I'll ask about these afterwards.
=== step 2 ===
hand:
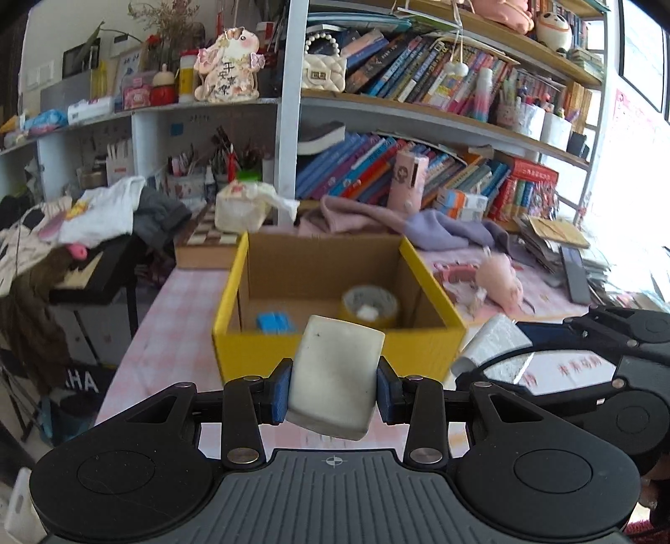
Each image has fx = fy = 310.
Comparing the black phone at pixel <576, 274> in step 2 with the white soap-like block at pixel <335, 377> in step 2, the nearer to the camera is the white soap-like block.
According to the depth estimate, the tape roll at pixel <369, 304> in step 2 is 44.3 cm from the camera.
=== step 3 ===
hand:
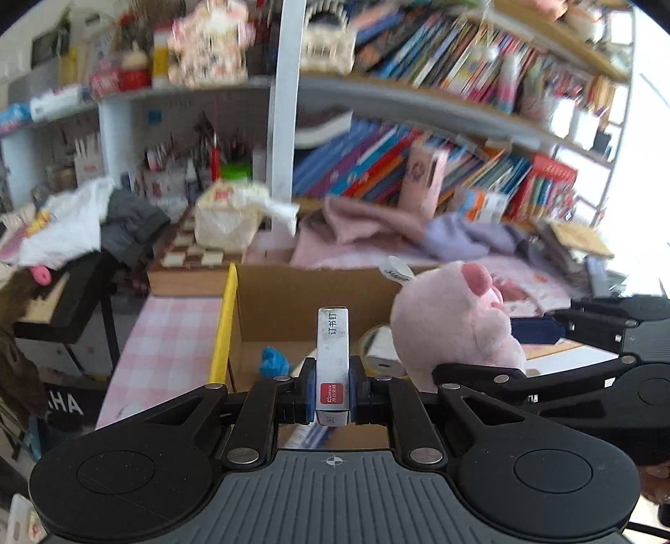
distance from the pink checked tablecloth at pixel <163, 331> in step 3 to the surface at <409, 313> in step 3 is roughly 34.4 cm
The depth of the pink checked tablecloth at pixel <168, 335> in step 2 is 39.2 cm.
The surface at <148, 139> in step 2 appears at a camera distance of 67.8 cm.
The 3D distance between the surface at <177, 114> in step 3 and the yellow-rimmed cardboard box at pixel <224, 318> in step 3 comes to 74.1 cm.
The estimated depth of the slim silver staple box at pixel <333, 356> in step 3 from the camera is 13.2 cm.
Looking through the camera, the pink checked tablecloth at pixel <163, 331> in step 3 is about 37.2 cm away.
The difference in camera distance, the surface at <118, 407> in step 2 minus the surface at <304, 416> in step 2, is 16.2 cm.
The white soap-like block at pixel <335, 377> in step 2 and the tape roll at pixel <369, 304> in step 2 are 32.1 cm apart.
